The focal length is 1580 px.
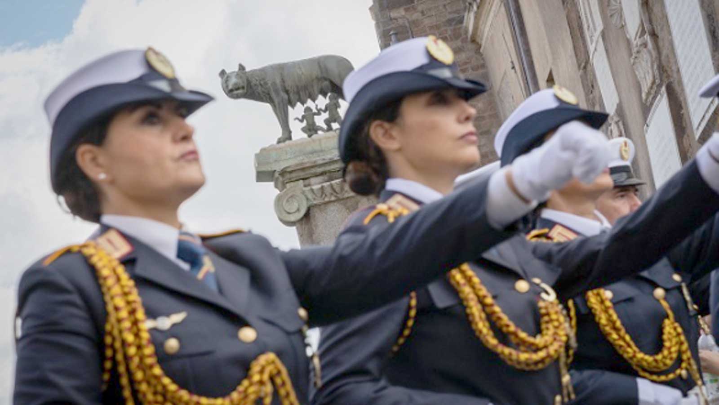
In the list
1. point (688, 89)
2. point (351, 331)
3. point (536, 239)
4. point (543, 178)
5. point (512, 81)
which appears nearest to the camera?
point (543, 178)

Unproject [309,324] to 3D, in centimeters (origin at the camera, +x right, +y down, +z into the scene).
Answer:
(-12, 30, 394)

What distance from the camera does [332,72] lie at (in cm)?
1261

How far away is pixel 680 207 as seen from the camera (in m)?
4.17

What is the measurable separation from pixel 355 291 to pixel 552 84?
17615 millimetres

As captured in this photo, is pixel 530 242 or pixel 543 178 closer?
pixel 543 178

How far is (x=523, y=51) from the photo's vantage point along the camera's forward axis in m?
22.4

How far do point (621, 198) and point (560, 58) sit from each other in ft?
44.3

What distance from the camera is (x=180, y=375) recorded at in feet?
11.4

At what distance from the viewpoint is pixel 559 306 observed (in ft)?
15.0

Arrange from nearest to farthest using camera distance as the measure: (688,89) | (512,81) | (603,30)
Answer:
1. (688,89)
2. (603,30)
3. (512,81)

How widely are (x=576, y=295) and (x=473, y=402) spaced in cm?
89

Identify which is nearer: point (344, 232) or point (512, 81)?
point (344, 232)

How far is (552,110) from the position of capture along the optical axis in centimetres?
559

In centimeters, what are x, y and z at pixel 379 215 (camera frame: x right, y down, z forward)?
(6, 4, 450)

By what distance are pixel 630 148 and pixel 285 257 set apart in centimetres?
345

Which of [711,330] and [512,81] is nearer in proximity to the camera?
[711,330]

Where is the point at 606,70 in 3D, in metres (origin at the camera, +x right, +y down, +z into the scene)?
(2.66, -1.41, 16.95)

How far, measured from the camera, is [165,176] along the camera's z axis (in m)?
3.63

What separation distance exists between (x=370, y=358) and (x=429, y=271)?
2.19 feet

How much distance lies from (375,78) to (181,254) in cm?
111

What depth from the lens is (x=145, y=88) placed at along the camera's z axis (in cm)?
369

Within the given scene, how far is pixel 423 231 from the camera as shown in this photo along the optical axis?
354 cm
